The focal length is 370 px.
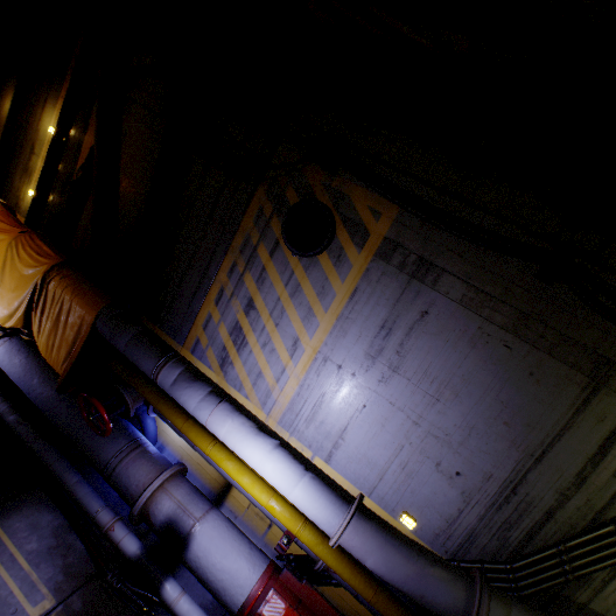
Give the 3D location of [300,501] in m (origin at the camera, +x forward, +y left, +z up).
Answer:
(4.37, 0.09, -2.19)

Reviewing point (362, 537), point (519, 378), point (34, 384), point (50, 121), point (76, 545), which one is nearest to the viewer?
point (362, 537)

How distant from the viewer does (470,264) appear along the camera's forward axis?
4.60 m

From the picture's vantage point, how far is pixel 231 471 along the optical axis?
4.88 m

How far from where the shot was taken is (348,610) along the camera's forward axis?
5599 mm

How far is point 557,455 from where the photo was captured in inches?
175

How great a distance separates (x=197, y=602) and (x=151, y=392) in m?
2.76

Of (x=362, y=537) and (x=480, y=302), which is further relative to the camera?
(x=480, y=302)

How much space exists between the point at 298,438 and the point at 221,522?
1.50 metres

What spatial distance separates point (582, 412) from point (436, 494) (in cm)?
201

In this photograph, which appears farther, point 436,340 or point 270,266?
point 270,266

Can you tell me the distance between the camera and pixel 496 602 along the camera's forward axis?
3808 mm

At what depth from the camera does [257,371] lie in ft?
19.3

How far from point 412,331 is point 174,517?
4.04 m

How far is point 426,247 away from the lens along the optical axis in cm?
477

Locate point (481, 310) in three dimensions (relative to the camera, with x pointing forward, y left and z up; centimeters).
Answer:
(460, -212, -3)

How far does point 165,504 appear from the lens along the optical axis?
5.22m

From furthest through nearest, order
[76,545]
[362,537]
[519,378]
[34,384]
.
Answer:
[34,384] > [76,545] > [519,378] > [362,537]

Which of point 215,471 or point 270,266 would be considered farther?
point 215,471

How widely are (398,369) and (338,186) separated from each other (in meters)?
2.64

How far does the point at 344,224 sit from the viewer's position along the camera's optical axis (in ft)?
16.9

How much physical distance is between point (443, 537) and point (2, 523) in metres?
5.53

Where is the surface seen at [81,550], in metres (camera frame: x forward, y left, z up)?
(4.86, 2.88, -3.06)
